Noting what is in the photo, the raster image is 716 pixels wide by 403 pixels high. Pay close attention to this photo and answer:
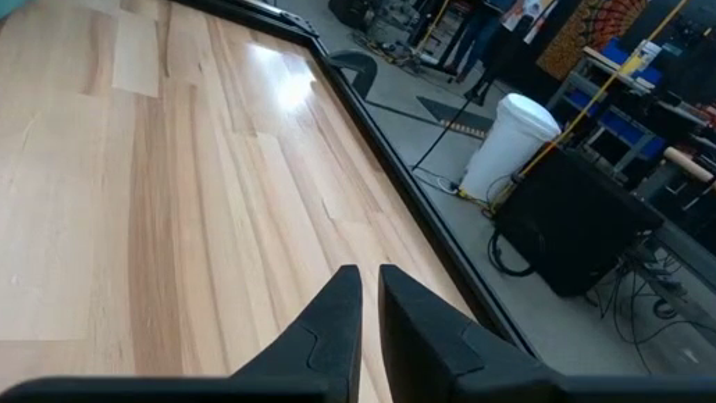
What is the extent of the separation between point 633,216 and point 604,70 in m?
1.408

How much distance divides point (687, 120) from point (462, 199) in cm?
134.9

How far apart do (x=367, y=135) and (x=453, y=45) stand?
419.2cm

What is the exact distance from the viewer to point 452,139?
3696mm

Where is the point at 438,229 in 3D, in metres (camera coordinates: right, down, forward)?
(0.079, 0.028, 0.451)

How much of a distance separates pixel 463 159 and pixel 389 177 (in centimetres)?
306.0

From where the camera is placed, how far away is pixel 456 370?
6.2 cm

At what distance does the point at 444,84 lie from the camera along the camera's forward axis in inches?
187.83

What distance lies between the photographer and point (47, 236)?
0.247m

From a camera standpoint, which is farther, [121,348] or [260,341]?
[260,341]

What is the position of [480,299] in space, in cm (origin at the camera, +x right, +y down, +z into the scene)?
(10.5, 8.5, 39.6)

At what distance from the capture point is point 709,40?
262.1 centimetres

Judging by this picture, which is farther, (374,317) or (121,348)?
(374,317)

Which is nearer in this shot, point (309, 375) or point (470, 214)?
point (309, 375)

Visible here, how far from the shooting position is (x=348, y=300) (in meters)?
0.083

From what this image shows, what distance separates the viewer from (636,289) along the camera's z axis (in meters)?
2.869

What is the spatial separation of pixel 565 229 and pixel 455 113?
1.963m

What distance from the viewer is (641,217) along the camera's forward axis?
7.181 ft

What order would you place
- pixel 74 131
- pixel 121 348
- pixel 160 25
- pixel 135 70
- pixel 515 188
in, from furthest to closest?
pixel 515 188 > pixel 160 25 > pixel 135 70 > pixel 74 131 > pixel 121 348

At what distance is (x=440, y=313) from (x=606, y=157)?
343.7 centimetres

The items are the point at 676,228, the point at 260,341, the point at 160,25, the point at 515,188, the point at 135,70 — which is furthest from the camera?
the point at 515,188

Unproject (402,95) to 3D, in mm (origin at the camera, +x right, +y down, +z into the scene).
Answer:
(384, -936, 4002)

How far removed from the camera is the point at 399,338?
0.088 m
